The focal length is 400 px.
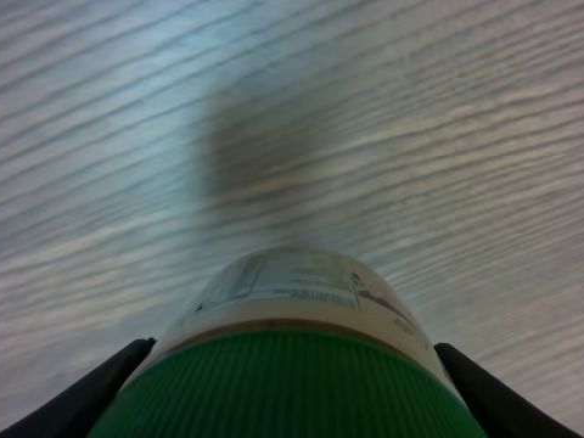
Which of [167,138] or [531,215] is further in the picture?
[531,215]

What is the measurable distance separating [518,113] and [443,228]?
77 mm

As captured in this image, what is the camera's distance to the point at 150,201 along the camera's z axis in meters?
0.210

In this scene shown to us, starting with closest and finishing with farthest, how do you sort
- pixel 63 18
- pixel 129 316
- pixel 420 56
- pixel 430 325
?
pixel 63 18 < pixel 420 56 < pixel 129 316 < pixel 430 325

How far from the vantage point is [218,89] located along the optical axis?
198 millimetres

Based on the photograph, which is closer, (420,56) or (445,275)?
(420,56)

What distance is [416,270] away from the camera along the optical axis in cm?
24.3

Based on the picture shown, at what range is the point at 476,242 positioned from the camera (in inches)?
9.58

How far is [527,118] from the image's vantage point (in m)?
0.223

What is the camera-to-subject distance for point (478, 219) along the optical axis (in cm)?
23.8

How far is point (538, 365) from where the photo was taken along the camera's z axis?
0.281 meters

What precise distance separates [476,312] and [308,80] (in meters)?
0.183

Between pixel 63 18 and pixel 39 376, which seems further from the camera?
pixel 39 376

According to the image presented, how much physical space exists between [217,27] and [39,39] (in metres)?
0.082

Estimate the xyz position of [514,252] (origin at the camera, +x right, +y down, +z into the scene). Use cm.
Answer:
(14.2, 2.1, 24.9)

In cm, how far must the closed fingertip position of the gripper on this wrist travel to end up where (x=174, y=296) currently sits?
15.0

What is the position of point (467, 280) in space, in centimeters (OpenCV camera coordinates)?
(11.3, 3.9, 25.1)

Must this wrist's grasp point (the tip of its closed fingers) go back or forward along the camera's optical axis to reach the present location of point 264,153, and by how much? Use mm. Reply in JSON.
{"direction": "forward", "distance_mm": 115}

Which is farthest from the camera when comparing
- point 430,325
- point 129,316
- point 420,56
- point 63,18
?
point 430,325

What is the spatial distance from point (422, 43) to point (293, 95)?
0.073m

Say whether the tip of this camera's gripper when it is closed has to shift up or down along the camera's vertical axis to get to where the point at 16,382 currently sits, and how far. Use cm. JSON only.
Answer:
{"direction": "down", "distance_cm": 6.1}

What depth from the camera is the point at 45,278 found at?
21.5cm

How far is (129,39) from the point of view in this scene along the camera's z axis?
0.612ft

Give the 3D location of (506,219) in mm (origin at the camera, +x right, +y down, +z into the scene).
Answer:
(133, 0, 241)

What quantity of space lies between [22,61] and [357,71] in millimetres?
161

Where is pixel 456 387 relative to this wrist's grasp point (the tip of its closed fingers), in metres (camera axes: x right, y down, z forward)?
(0.031, -0.002, -0.019)

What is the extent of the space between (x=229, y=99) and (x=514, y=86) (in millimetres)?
157
